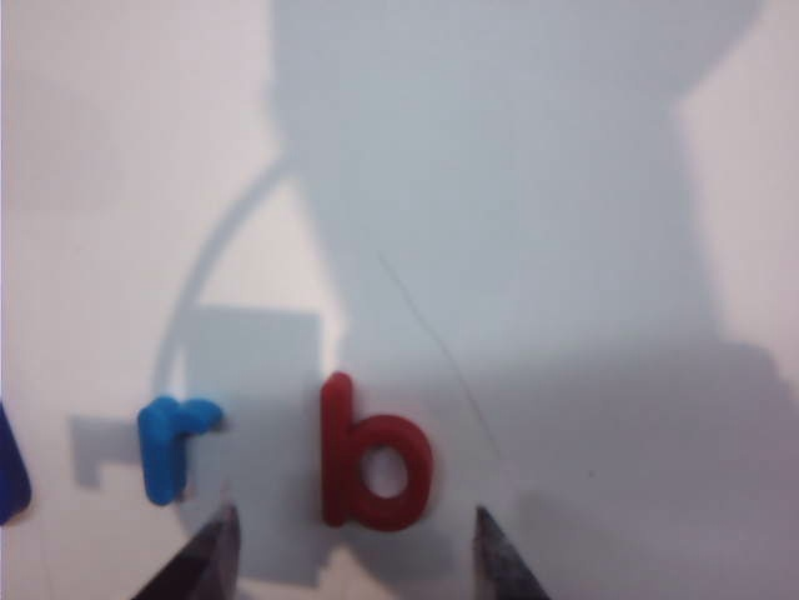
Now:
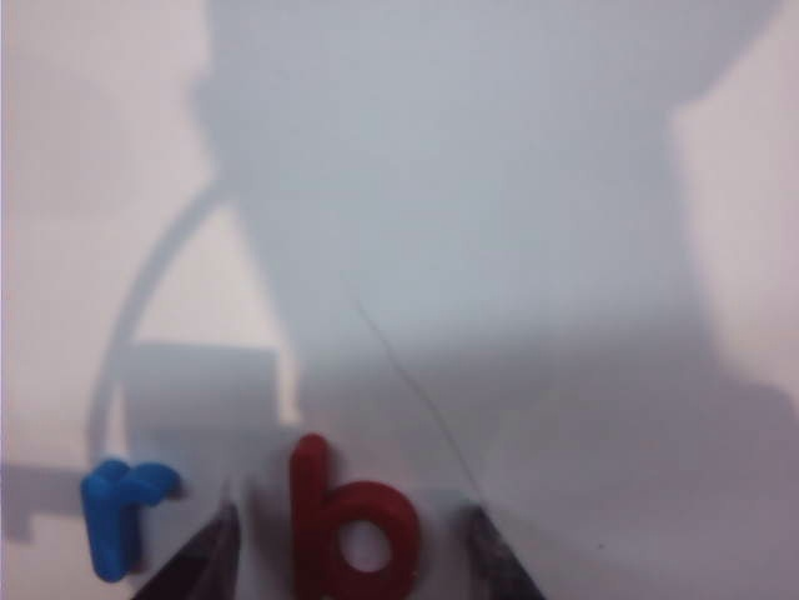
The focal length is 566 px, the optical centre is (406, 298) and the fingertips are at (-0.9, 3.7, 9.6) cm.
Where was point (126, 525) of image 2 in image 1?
[176, 453]
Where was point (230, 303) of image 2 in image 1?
[282, 262]
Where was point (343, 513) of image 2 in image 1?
[366, 441]
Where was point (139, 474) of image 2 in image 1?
[190, 407]
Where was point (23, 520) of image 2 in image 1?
[92, 469]
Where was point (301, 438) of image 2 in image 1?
[330, 375]
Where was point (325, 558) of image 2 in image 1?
[349, 482]
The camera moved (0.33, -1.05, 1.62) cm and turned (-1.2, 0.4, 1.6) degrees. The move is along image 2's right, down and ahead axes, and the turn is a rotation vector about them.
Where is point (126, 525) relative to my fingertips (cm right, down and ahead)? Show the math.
Match in image 1: (176, 453)
Lens distortion: small
With the camera's turn undone = (176, 453) rotated by (1.2, -0.4, -1.6) degrees = (177, 447)
Disparity in y = 447 − 525 = -78 px
Pixels from centre = 447 − 298 = 149 px
Depth = (focal length × move down − pixels from centre × move ahead) ÷ disparity = (566 × (-1.05) − 149 × 1.62) ÷ (-78) = (-594.3 − 241.38) ÷ (-78) = -835.68 ÷ (-78) = 10.7 cm
Right of the camera = (x − centre x) × depth ÷ focal length = (126 − 406) × 10.7 ÷ 566 = -5.3 cm
Down from the camera = (y − centre y) × depth ÷ focal length = (525 − 298) × 10.7 ÷ 566 = 4.3 cm
From the fingertips = (right, down, depth) − fingertips = (-5.3, 4.3, 10.7) − (-0.9, 3.7, 9.6) = (-4.4, 0.6, 1.1) cm
Between the fingers? maybe
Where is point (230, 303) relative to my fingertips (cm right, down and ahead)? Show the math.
Match in image 1: (282, 262)
Lens distortion: small
With the camera's turn undone = (282, 262) rotated by (1.2, -0.4, -1.6) degrees = (277, 254)
Disparity in y = 254 − 303 = -49 px
Pixels from centre = 254 − 298 = -44 px
Depth = (focal length × move down − pixels from centre × move ahead) ÷ disparity = (566 × (-1.05) − (-44) × 1.62) ÷ (-49) = (-594.3 − (-71.28)) ÷ (-49) = -523.02 ÷ (-49) = 10.7 cm
Right of the camera = (x − centre x) × depth ÷ focal length = (230 − 406) × 10.7 ÷ 566 = -3.3 cm
Down from the camera = (y − centre y) × depth ÷ focal length = (303 − 298) × 10.7 ÷ 566 = 0.1 cm
From the fingertips = (right, down, depth) − fingertips = (-3.3, 0.1, 10.7) − (-0.9, 3.7, 9.6) = (-2.4, -3.6, 1.1) cm
Between the fingers? no
